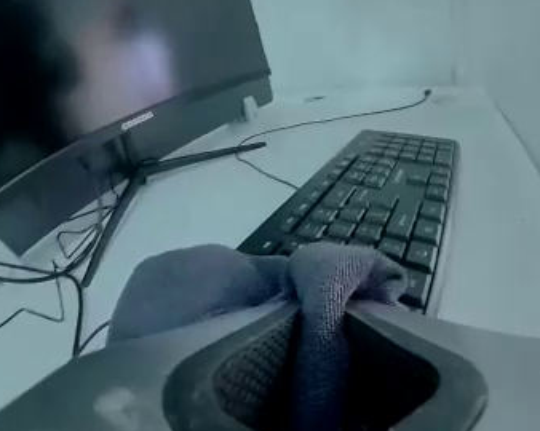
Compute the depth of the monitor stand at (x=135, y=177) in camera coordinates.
Approximately 37 cm.
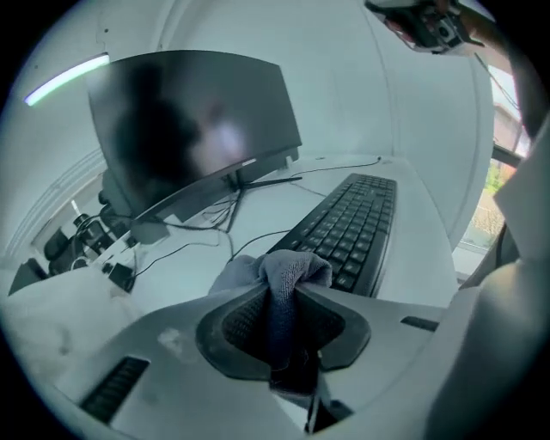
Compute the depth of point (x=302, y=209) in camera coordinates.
Approximately 29 cm.
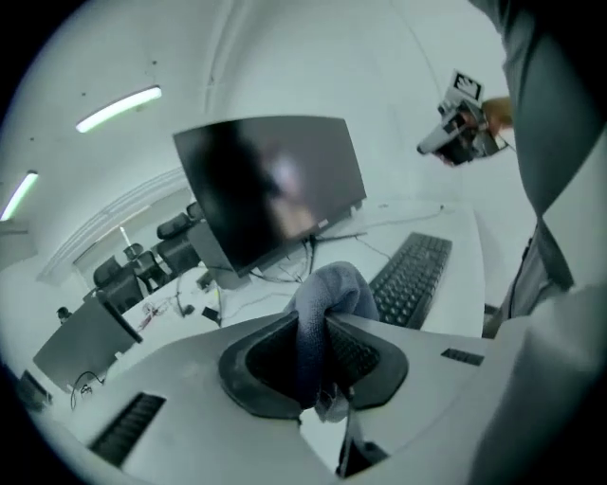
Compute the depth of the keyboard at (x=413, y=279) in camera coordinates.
Approximately 27 cm.
